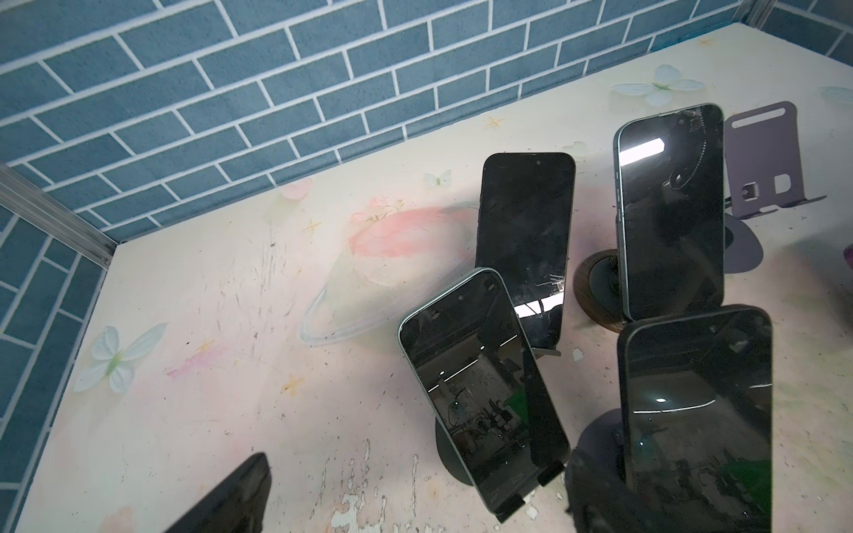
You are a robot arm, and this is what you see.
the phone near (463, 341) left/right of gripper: Right.
